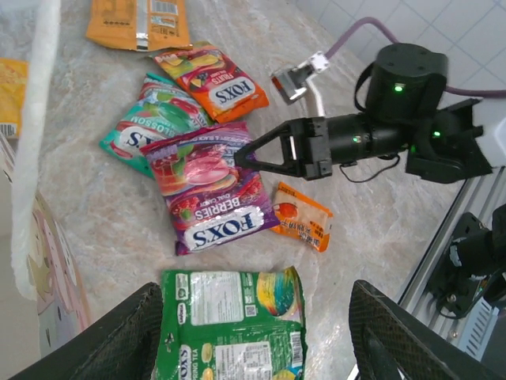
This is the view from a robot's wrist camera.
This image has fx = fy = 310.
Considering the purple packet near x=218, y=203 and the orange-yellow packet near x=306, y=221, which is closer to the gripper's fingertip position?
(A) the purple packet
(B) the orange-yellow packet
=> A
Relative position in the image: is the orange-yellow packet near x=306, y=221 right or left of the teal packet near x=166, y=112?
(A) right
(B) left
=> A
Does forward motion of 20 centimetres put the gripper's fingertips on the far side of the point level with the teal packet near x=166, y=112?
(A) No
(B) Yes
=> A
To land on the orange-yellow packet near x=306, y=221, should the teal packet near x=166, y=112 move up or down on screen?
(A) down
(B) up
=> A
